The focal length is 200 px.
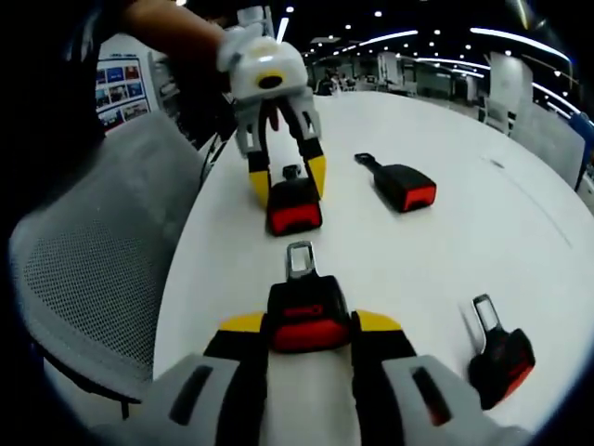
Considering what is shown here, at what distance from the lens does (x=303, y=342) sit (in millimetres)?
102

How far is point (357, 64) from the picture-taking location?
4.154m

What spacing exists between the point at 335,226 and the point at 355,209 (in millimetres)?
34

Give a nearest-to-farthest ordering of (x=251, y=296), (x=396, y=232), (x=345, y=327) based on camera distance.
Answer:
(x=345, y=327)
(x=251, y=296)
(x=396, y=232)

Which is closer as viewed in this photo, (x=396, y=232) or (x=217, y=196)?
(x=396, y=232)

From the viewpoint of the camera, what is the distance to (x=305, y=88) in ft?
0.581

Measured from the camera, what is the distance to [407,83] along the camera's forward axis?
3.671m

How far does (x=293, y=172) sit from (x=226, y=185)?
11.2cm

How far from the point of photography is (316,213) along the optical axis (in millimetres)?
182

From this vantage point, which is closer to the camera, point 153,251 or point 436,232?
point 436,232

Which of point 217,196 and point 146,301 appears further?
point 217,196

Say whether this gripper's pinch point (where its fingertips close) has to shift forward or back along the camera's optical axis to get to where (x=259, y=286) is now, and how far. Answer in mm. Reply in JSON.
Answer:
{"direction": "forward", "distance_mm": 28}

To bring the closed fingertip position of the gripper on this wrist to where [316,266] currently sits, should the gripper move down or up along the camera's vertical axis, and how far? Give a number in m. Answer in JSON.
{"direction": "up", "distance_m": 0.030}

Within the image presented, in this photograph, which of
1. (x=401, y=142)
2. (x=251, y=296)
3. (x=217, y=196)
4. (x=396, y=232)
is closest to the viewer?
(x=251, y=296)

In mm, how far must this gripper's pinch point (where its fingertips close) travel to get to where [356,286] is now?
43

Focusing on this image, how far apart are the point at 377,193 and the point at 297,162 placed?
0.500ft

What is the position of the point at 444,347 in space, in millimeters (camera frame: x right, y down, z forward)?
(97, 82, 90)

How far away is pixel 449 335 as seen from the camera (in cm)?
9.5

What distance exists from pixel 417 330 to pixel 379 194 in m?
0.160

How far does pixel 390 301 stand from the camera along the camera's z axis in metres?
0.127

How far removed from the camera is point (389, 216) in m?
0.191

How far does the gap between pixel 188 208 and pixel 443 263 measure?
1.172 feet

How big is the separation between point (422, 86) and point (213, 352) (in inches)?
245.80

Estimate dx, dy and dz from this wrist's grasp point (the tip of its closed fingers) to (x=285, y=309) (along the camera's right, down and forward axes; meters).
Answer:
(-0.015, -0.012, -0.014)

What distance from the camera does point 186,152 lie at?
32.6 cm

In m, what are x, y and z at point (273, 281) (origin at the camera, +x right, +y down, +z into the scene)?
(-0.025, 0.043, 0.155)

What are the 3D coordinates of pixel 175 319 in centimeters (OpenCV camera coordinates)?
(-11.3, 8.1, 13.3)
